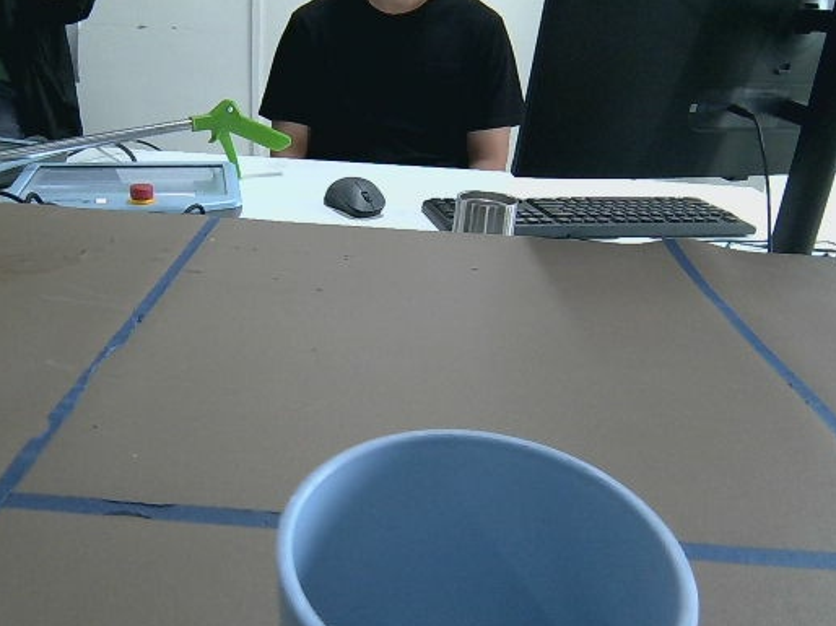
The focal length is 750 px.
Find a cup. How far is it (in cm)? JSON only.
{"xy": [487, 586], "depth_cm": 18.5}
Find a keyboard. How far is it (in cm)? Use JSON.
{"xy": [596, 217], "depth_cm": 102.8}
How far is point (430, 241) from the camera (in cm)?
63.8
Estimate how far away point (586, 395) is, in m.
0.414
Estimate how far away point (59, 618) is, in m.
0.255
